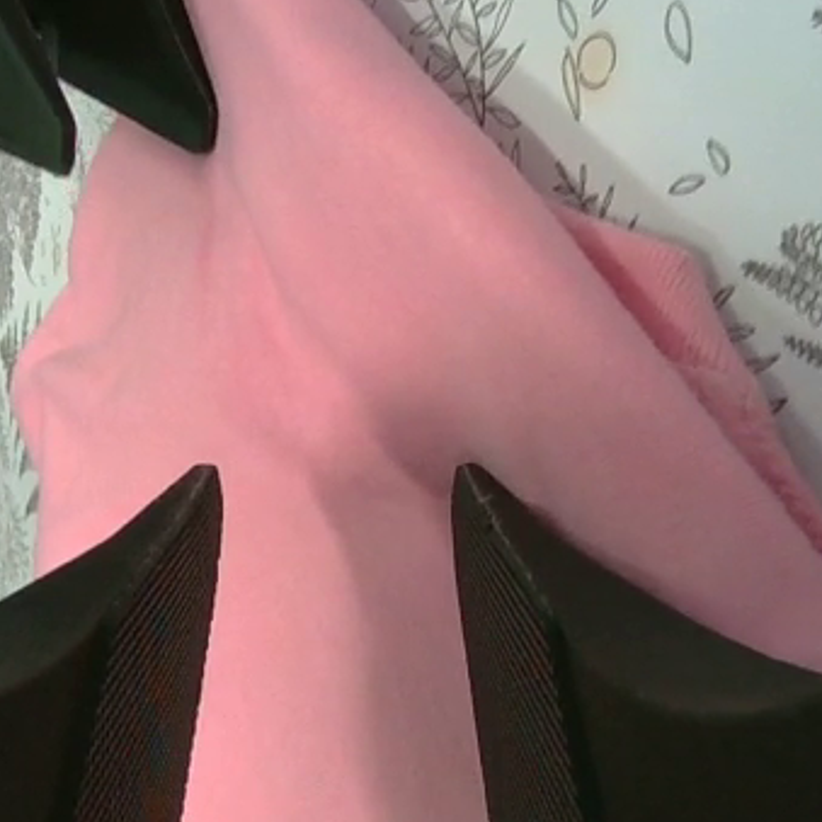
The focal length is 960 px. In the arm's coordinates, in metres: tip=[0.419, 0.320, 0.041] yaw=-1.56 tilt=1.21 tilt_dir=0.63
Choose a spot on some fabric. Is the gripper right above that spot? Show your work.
Fabric: pixel (335, 311)
Spot straight below the gripper: (405, 476)
Offset right in the image ≈ -0.011 m
Offset up in the image ≈ 0.027 m
Image right, in the arm's axes = (cos(yaw), sin(yaw)) = (cos(-1.56), sin(-1.56)) = (0.011, -1.000)
Image up, in the arm's axes = (-sin(yaw), cos(yaw)) = (1.000, 0.011)
Move = offset right × image right + offset up × image up = -0.011 × (0.011, -1.000) + 0.027 × (1.000, 0.011) = (0.027, 0.011) m
Target = tip + move = (0.419, 0.320) + (0.027, 0.011) = (0.446, 0.331) m
Length of the move = √(0.027² + 0.011²) = 0.029 m
Lined up (within 0.02 m)? 0.029 ≥ 0.02, so no
